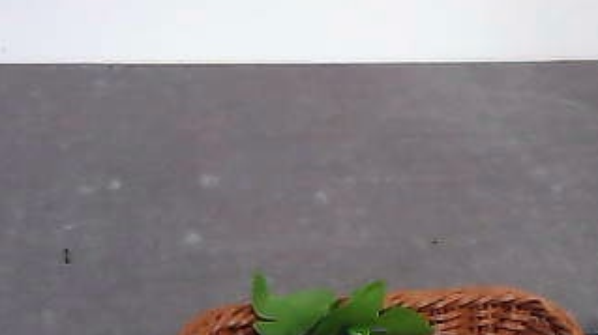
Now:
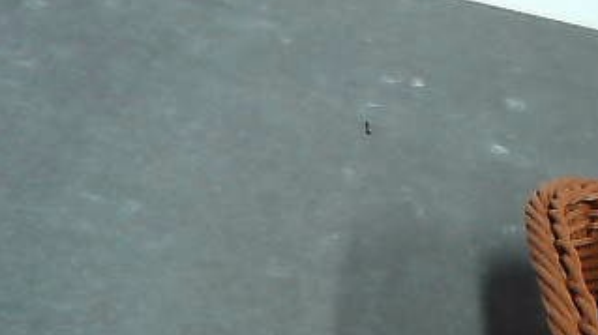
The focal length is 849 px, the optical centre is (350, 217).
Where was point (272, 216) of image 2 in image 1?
out of view
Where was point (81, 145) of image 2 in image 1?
out of view
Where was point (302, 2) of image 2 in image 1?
out of view
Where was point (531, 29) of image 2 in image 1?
[226, 81]
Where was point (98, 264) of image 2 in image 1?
out of view
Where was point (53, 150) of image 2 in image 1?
out of view
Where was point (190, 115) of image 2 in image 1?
out of view
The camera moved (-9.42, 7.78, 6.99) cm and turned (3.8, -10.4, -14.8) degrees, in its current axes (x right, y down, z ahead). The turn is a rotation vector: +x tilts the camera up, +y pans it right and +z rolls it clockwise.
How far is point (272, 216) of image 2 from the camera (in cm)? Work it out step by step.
In image 1: out of view, so can't triangulate
Depth by eye ≈ 38.8 cm
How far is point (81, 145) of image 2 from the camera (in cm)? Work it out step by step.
In image 1: out of view, so can't triangulate
Depth by eye ≈ 40.2 cm
